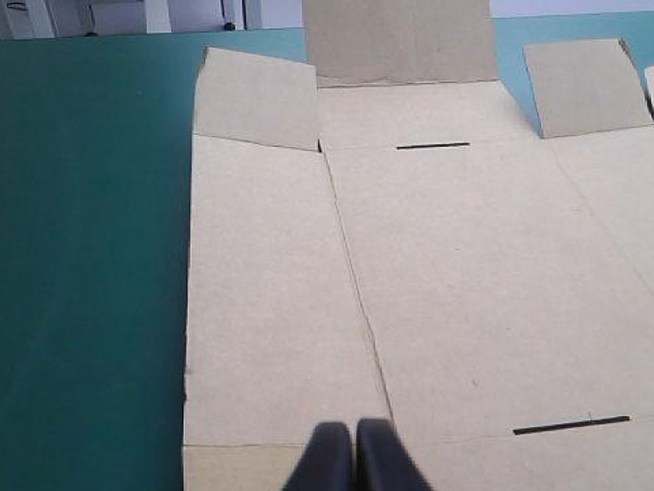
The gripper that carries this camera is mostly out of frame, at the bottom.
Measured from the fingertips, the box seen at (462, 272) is 28.3 cm away.
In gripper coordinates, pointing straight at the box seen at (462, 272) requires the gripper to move down.
